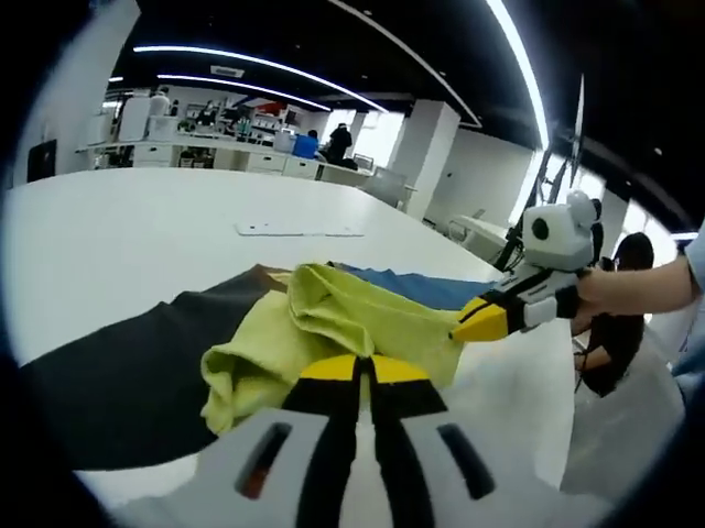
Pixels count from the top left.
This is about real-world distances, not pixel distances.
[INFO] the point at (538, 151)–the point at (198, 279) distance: 211 inches
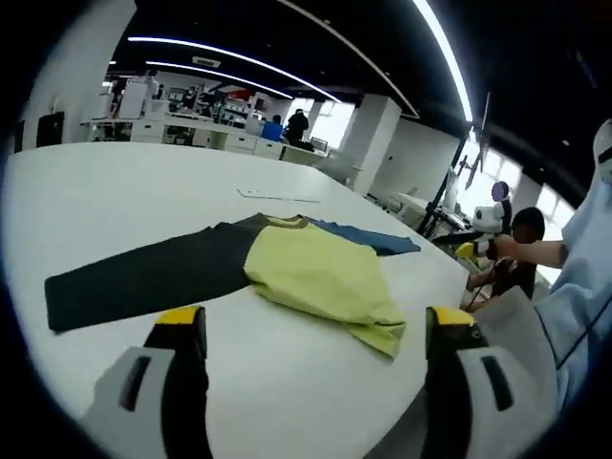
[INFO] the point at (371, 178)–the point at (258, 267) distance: 186 inches
